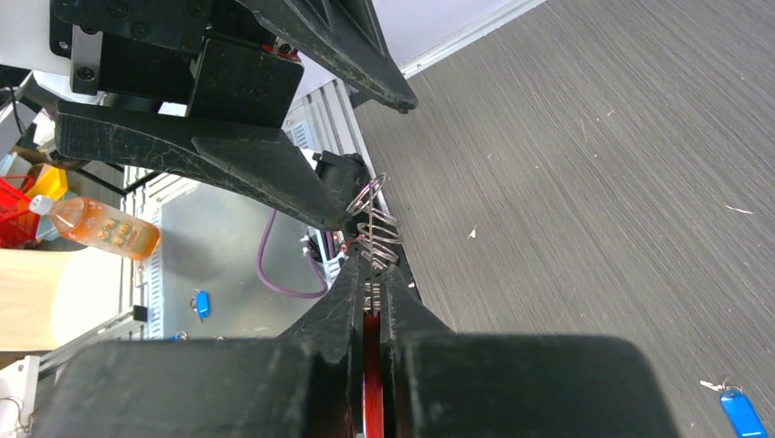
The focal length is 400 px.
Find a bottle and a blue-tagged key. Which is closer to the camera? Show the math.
Bottle: at (90, 223), depth ~ 67.0 cm
Blue-tagged key: at (736, 403), depth ~ 37.3 cm
Depths: 37.3 < 67.0
Closer: blue-tagged key
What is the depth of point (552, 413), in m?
0.03
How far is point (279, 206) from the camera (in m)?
0.17
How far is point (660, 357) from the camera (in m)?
0.41
